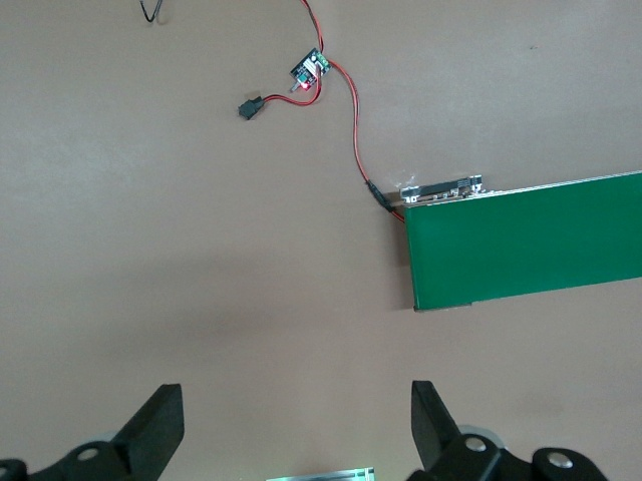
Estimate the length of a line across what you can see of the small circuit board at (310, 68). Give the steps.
Actual span ≈ 6.4 cm
Opposite edges: (291, 89), (323, 56)
Span in pixels = √((323 - 291)² + (89 - 56)²) = 46 px
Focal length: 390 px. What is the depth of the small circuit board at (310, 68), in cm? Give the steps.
Depth = focal length × actual span / span in pixels = 390 × 6.4 / 46 = 54.3 cm
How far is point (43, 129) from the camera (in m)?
0.578
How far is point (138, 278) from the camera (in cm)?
62.2
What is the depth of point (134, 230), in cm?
60.8
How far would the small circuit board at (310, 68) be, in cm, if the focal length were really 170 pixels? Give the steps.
Depth = focal length × actual span / span in pixels = 170 × 6.4 / 46 = 23.7 cm
